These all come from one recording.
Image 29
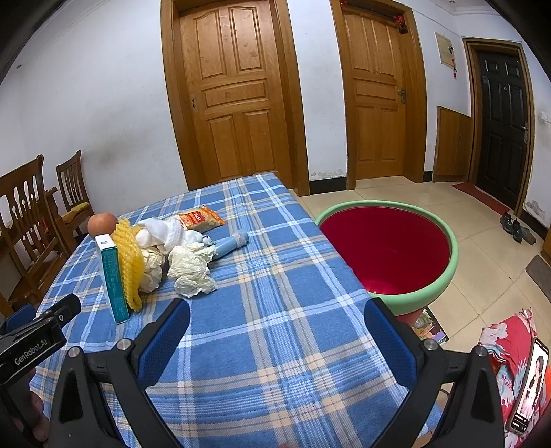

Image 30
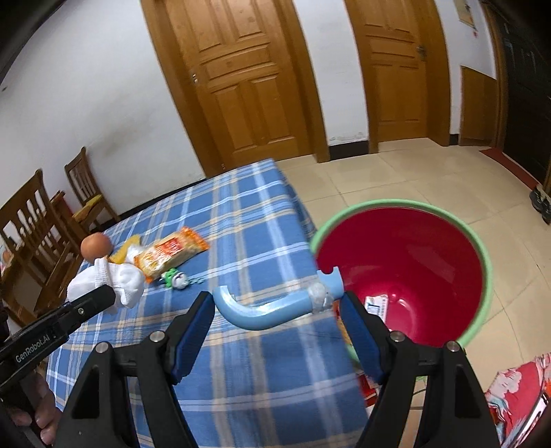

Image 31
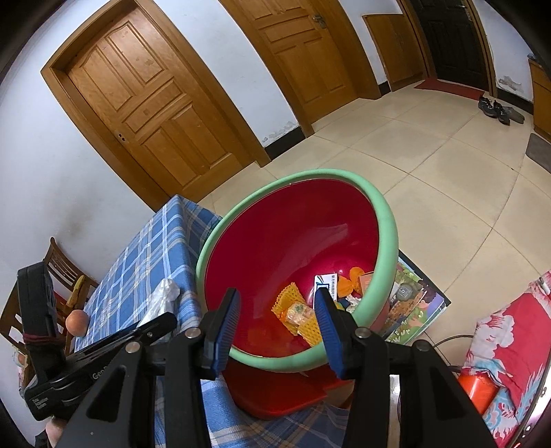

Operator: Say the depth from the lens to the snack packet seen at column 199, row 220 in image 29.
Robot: 30.4 cm
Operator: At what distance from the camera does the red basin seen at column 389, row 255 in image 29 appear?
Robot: 42.1 cm
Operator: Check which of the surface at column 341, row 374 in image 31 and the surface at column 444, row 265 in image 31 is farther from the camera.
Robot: the surface at column 444, row 265 in image 31
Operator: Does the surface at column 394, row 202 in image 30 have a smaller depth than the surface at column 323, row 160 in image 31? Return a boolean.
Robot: true
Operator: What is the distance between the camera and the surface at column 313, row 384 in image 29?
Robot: 12.5 cm
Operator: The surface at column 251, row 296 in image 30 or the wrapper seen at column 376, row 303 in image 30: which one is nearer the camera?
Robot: the surface at column 251, row 296 in image 30
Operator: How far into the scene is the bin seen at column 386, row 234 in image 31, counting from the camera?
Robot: 15.2 cm
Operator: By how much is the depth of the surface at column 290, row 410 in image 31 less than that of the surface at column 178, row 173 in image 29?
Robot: 130.1 cm
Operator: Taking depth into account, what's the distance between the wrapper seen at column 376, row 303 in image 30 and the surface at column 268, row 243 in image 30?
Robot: 30.2 cm
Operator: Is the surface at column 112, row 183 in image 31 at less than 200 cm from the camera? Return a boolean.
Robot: true
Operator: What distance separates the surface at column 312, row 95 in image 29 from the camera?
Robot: 130.4 cm
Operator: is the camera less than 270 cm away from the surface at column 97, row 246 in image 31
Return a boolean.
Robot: true
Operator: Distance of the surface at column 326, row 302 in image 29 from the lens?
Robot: 18.6 cm
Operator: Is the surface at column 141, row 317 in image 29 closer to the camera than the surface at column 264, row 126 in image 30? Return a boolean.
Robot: true
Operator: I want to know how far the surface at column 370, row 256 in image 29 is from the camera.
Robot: 44.7 cm
